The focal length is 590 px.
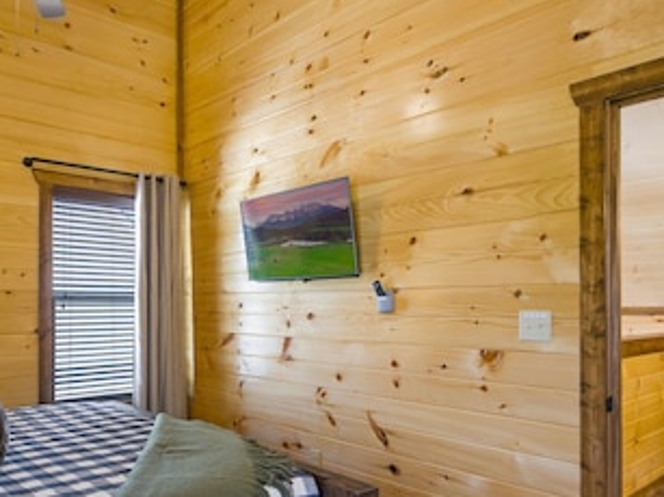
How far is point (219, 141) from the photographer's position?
12.7ft

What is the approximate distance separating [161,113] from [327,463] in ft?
8.57

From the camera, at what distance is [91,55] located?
378cm

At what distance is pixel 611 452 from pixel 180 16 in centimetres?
381

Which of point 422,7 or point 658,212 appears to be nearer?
point 422,7

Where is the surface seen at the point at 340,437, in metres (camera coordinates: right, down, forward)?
(0.03, 0.99, 2.97)

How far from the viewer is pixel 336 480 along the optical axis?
1.73 metres

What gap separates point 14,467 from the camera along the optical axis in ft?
5.79

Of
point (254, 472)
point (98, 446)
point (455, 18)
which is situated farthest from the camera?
point (455, 18)

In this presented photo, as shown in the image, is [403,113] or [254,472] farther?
[403,113]

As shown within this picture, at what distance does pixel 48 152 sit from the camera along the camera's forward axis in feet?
11.5

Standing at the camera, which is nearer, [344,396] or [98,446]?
[98,446]

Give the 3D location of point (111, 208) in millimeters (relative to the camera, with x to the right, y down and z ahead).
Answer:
(-1476, -253, 3790)

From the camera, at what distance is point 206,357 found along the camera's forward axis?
3844 millimetres

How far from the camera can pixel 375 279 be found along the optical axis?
9.52 ft

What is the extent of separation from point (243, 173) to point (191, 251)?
29.3 inches

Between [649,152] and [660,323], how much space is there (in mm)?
2587

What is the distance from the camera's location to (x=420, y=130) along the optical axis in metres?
2.77

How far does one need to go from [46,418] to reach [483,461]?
1967 mm

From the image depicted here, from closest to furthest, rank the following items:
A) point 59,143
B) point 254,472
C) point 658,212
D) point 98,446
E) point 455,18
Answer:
point 254,472 → point 98,446 → point 455,18 → point 59,143 → point 658,212

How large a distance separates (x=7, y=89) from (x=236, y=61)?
1381 millimetres

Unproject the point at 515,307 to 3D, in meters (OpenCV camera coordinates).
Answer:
(0.70, 0.25, 2.37)

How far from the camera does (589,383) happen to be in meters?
2.14
